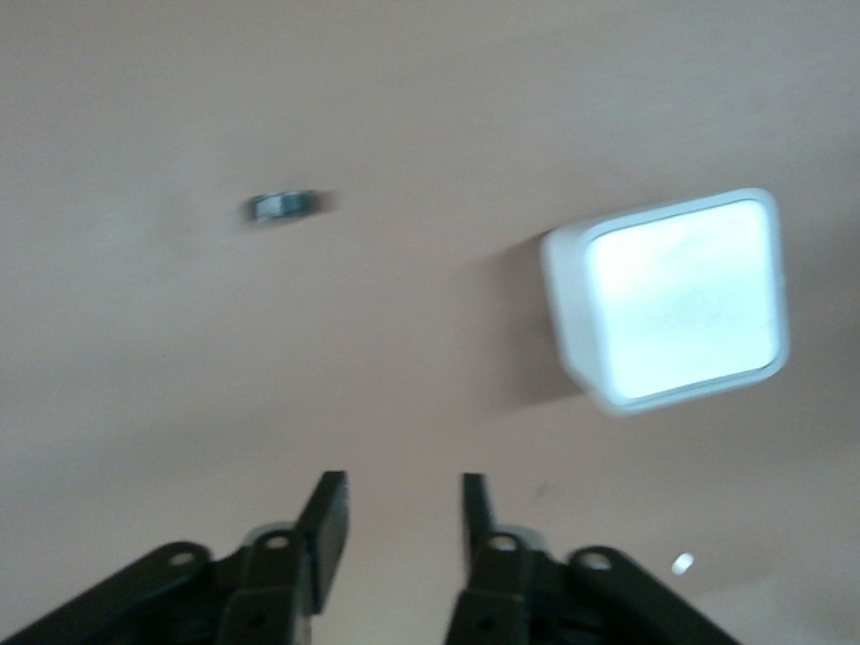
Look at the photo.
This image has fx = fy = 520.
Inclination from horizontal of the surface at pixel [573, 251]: 88°
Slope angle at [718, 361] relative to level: 1°
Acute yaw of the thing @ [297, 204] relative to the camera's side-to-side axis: 5°
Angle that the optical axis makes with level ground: 79°
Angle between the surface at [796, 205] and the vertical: 90°
